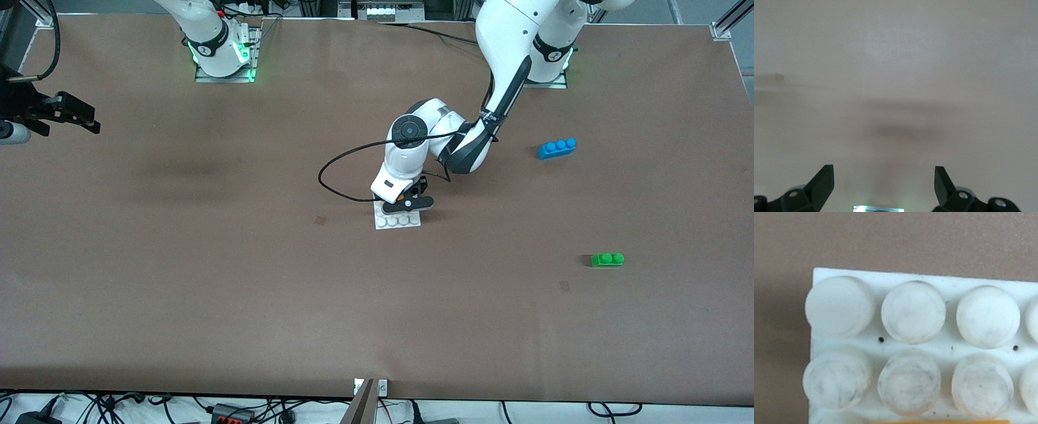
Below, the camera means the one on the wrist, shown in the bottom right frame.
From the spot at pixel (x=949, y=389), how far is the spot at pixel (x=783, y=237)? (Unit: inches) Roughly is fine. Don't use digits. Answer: Four inches
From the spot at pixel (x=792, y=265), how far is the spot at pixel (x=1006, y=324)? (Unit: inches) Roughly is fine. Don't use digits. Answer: Four inches
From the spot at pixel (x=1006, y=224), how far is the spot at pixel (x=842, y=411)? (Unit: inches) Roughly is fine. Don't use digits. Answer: Five inches
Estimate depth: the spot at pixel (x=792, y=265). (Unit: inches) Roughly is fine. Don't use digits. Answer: Eight inches
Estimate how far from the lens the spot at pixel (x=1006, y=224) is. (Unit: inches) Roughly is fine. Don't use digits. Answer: Seven inches
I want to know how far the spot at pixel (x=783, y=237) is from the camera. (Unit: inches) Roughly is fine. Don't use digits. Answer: Eight inches
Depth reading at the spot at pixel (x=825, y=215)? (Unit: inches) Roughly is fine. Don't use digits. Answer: Eight inches
